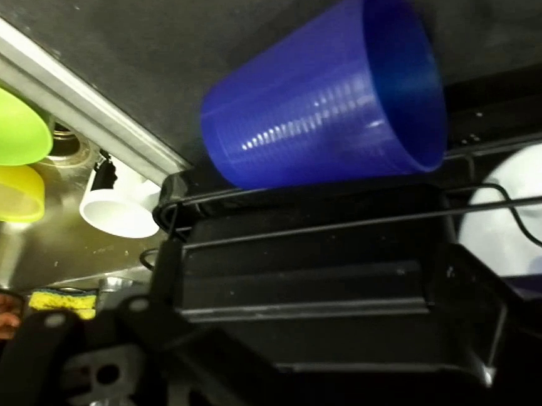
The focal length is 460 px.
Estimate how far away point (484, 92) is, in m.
0.242
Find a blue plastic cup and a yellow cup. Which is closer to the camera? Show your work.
Blue plastic cup: at (306, 101), depth: about 18.0 cm
Yellow cup: at (1, 191), depth: about 61.0 cm
Compare the depths: 18.0 < 61.0
Answer: blue plastic cup
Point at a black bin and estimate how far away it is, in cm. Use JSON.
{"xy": [306, 289], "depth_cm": 20.9}
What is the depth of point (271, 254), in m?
0.234
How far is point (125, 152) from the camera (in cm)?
33.5
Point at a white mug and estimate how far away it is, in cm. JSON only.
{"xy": [121, 210], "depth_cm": 48.9}
